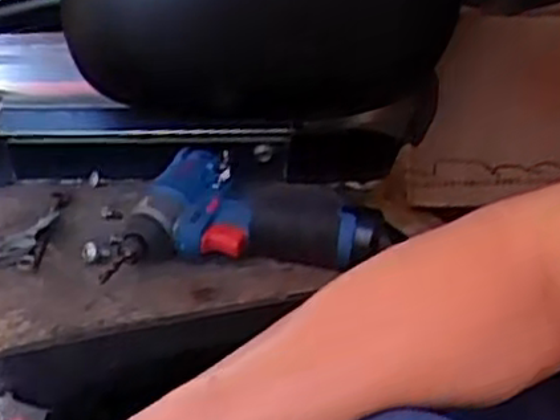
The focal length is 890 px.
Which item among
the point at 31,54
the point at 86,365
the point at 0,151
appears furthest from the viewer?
the point at 31,54

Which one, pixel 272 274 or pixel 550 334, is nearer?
pixel 550 334

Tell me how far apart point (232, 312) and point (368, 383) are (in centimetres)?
21.9

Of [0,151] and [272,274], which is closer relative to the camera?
[272,274]

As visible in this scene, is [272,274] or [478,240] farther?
[272,274]

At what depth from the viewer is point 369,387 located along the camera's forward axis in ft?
1.447

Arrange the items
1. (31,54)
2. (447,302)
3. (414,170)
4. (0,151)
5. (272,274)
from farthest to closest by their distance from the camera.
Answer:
(414,170) → (31,54) → (0,151) → (272,274) → (447,302)

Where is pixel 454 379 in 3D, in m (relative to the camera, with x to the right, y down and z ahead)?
(0.088, 0.085, 0.452)

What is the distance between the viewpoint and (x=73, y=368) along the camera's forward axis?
24.06 inches

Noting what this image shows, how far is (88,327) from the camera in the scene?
60.4 cm

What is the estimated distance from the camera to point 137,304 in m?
0.627

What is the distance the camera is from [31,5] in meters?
0.841

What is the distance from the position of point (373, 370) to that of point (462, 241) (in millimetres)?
81

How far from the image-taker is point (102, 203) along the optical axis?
2.513 feet

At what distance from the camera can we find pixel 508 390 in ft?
1.540

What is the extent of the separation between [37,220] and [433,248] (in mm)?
374

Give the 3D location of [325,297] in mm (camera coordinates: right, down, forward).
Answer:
(24, 45, 462)

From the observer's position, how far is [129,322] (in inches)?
24.18

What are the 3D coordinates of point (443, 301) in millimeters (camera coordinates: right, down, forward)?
(82, 46, 449)

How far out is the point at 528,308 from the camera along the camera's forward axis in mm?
454

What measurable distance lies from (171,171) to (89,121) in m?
0.112

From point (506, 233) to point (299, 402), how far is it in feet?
0.439

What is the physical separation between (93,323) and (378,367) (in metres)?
0.242
